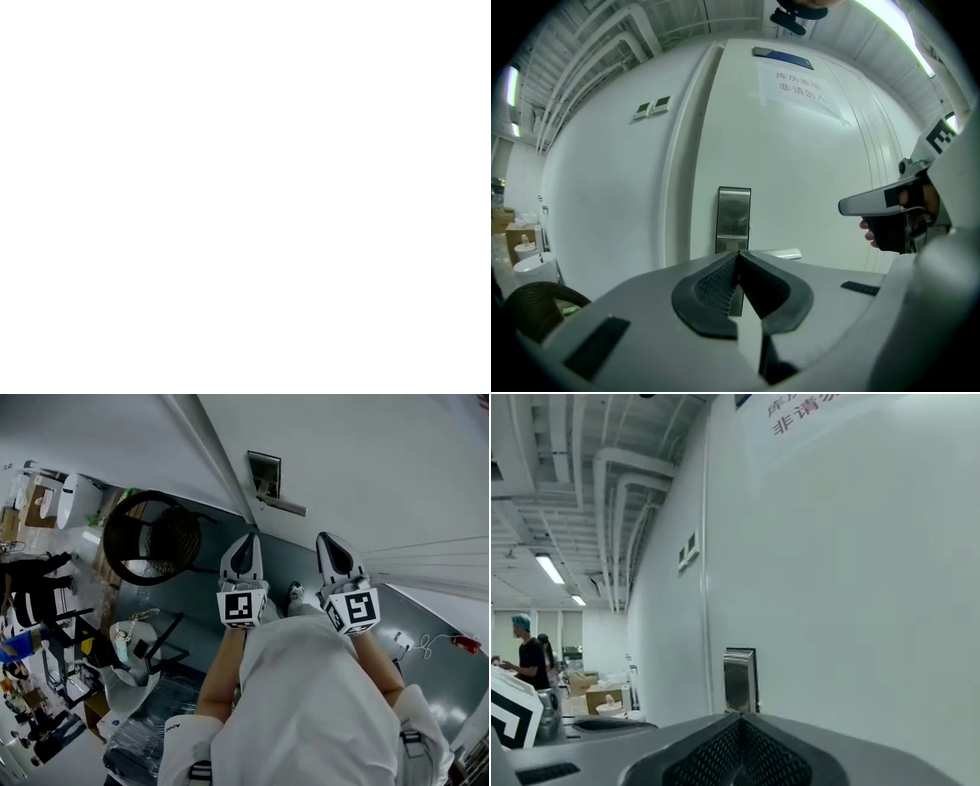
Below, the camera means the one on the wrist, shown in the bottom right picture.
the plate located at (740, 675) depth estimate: 263 mm.
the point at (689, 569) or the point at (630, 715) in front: The point at (689, 569).
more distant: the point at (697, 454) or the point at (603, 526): The point at (603, 526).
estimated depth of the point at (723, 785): 64 mm.
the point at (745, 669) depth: 257 mm.
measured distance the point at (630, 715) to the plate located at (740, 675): 2513 mm.
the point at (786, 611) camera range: 223 mm.
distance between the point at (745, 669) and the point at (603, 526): 1949 mm.
